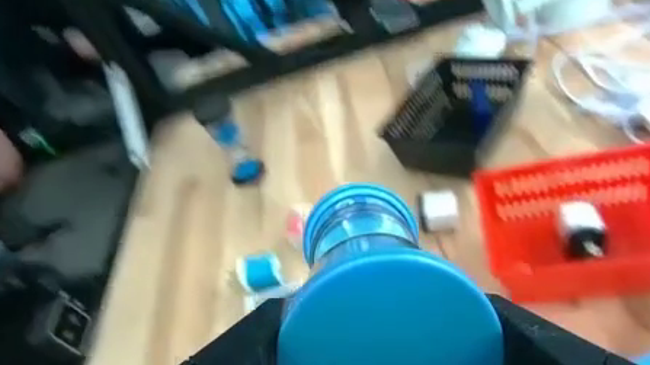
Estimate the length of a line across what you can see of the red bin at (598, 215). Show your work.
Real size ≈ 11.4 cm
Edge pixels: (596, 154), (619, 294)
Apparent size = √((619 - 596)² + (294 - 154)²) = 142 px
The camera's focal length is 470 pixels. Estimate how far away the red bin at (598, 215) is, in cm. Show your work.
Distance from the camera = focal length · real size / apparent size = 470 · 11.4 / 142 = 37.7 cm
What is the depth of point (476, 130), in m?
0.518
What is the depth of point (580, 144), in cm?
46.4
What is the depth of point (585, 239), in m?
0.366
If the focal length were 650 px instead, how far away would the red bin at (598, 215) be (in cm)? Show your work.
Distance from the camera = focal length · real size / apparent size = 650 · 11.4 / 142 = 52.2 cm
